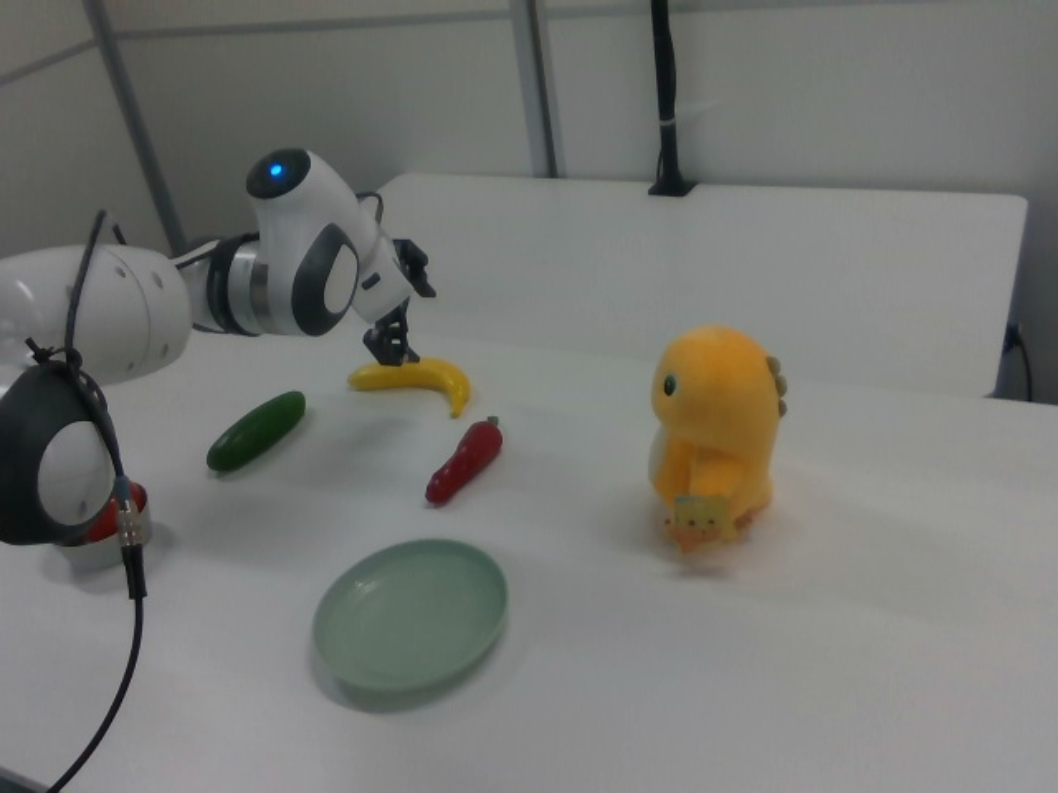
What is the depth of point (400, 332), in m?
1.209
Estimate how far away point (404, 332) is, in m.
1.208
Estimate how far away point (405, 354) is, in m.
1.235
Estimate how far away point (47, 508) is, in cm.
62.9
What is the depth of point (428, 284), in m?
1.274
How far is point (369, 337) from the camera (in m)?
1.175
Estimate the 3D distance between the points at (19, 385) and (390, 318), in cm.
57.2
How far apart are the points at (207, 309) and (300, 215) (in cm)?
13.8
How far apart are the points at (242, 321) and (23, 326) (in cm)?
33.0
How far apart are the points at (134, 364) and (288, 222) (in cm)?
25.6
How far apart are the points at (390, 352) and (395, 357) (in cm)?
1.4
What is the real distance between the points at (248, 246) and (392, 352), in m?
0.244
